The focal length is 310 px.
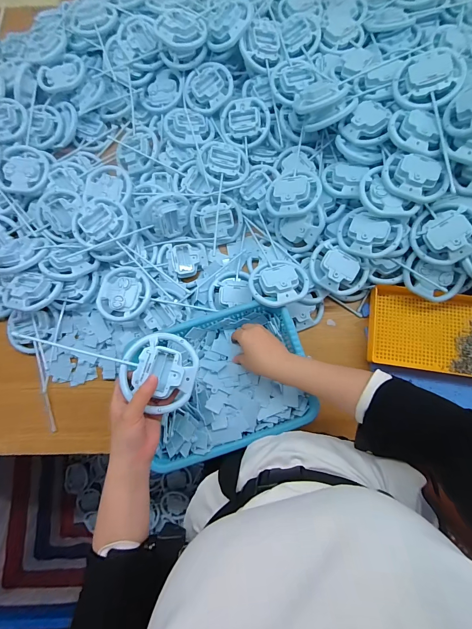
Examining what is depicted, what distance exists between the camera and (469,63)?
0.453 meters

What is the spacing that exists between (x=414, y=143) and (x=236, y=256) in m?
0.358

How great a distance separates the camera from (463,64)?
0.453 meters

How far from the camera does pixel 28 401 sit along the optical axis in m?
0.632

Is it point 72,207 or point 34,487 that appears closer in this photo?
point 72,207

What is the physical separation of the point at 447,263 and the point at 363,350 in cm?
20.7

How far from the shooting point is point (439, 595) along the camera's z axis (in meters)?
0.184

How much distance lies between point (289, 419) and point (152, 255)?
0.401m

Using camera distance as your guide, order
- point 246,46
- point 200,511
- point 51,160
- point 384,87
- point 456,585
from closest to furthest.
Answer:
point 456,585, point 200,511, point 384,87, point 246,46, point 51,160

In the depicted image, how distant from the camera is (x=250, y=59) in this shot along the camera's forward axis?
582mm

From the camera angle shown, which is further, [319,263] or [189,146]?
[189,146]

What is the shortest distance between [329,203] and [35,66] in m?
0.693

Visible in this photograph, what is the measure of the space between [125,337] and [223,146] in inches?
16.62

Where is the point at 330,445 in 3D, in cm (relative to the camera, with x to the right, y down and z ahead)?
(12.7, 17.4, 41.4)

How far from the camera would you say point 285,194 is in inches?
21.08

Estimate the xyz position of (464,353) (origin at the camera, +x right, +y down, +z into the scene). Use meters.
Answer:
(0.417, 0.068, 0.550)

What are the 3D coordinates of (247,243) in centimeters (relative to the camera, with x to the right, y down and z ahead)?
(2.4, -15.0, 62.5)

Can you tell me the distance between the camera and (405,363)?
1.844 feet

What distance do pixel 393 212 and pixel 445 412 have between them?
319mm

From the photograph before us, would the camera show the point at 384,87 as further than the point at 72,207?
No

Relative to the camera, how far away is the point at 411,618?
17.9 centimetres

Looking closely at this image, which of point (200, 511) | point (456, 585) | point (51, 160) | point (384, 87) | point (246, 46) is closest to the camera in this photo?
point (456, 585)

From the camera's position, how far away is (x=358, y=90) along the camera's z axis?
53.9 centimetres
